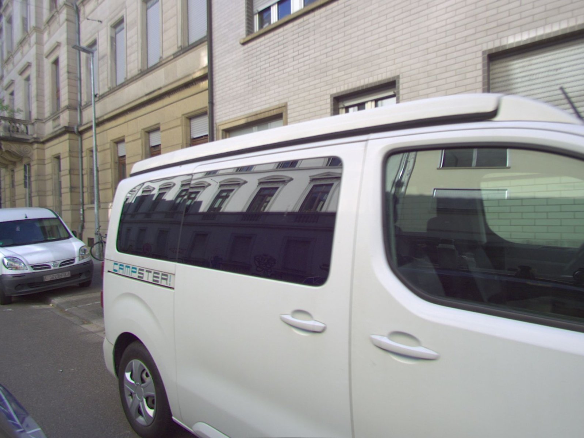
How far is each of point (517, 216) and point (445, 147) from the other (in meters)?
0.33

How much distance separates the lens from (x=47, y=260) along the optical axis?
6.86 meters

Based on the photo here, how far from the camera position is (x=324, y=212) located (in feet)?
4.33

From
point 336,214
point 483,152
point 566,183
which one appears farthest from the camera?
point 336,214

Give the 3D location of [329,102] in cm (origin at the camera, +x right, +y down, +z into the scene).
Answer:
(16, -48, 154)

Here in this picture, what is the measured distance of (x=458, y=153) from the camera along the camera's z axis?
128 cm

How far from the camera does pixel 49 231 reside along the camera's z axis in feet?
30.0

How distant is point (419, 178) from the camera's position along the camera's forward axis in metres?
1.34

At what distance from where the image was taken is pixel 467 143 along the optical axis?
128 cm

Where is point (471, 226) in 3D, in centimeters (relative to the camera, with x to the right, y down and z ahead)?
(60, 3, 121)

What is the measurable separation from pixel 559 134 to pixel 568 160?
79 millimetres

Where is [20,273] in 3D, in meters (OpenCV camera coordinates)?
(-4.88, 0.95, 6.56)

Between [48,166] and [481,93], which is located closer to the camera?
[481,93]

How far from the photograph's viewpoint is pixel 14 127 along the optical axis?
15.9 metres

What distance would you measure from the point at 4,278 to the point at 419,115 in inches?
305

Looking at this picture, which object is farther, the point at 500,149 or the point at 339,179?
the point at 339,179

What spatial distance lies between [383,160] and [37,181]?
60.7 feet

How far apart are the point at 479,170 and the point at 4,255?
8.01 meters

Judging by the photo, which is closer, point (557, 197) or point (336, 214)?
point (557, 197)

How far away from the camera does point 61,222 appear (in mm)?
8232

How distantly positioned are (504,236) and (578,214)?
0.62 ft

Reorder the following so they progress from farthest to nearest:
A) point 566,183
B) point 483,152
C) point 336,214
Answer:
1. point 336,214
2. point 483,152
3. point 566,183

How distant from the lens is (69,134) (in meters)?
14.1
